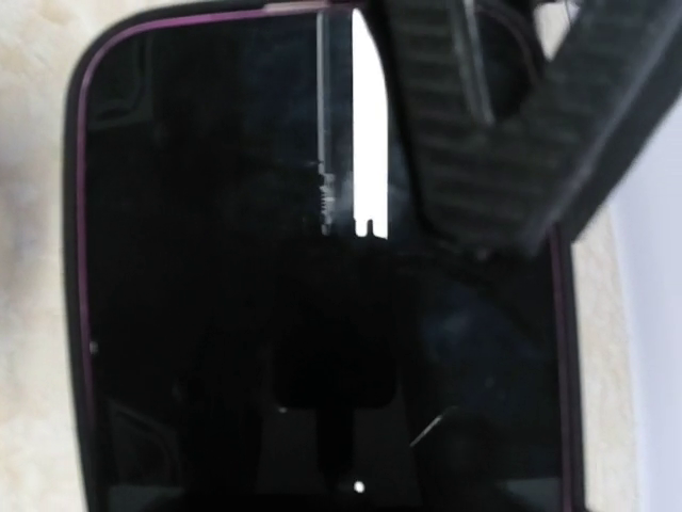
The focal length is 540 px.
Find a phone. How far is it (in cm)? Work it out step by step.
Position in the image: (280, 344)
Edge pixels: (66, 257), (569, 257)
Apparent size = 569 - 66 = 503 px
Physical size: about 7.1 cm
Distance from the camera = focal length * physical size / apparent size = 540 * 7.1 / 503 = 7.6 cm
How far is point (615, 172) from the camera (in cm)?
10.6
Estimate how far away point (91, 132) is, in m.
0.07
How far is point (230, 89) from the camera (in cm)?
7.4
